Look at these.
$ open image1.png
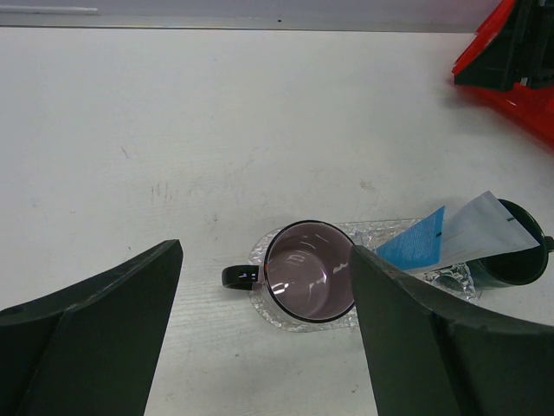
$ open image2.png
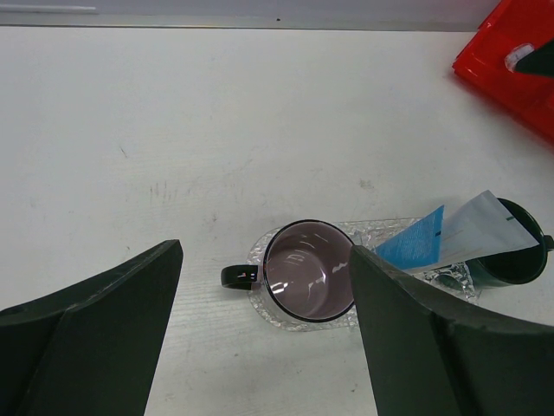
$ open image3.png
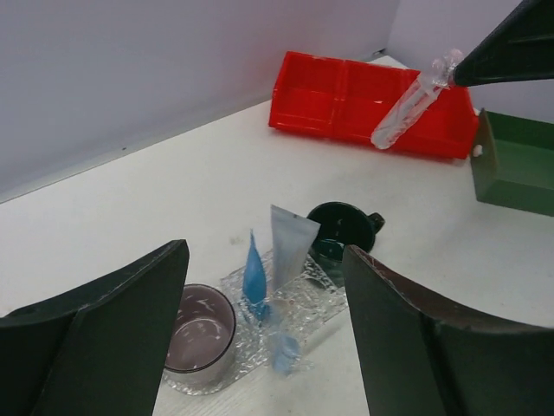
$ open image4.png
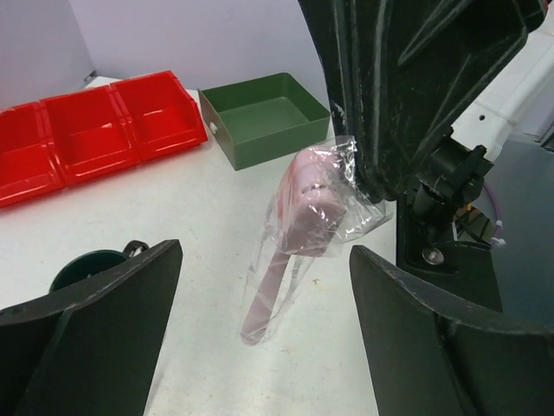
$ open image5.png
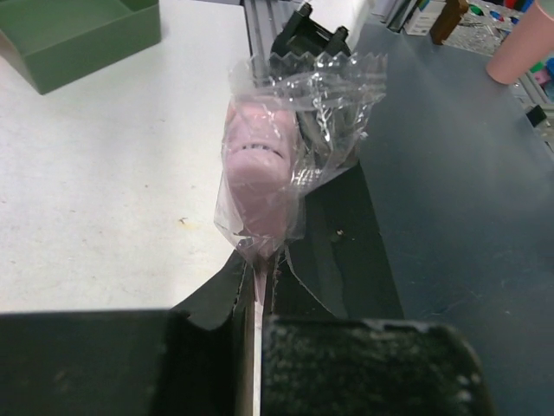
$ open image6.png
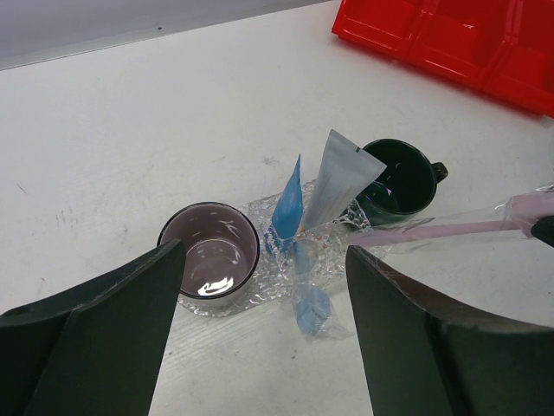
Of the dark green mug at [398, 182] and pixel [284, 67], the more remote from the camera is pixel [284, 67].
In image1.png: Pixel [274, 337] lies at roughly 35.3 centimetres from the camera.
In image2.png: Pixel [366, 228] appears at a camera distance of 41.0 centimetres.
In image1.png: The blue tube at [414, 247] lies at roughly 27.3 centimetres from the camera.
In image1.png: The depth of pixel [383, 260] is 11.7 centimetres.
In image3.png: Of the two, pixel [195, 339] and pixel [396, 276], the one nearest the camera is pixel [396, 276].
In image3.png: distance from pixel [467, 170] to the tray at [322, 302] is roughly 39.0 centimetres
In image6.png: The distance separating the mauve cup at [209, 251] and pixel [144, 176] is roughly 13.2 centimetres.
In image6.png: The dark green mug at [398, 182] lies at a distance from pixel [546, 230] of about 25.1 centimetres.
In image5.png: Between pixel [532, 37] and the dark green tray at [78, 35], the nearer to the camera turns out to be the dark green tray at [78, 35].
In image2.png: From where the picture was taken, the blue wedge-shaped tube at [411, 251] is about 27.3 centimetres away.
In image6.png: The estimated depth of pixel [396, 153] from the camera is 37.9 centimetres.
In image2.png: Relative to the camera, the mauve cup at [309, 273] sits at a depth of 36.9 centimetres.
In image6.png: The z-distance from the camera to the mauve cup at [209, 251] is 37.4 centimetres.
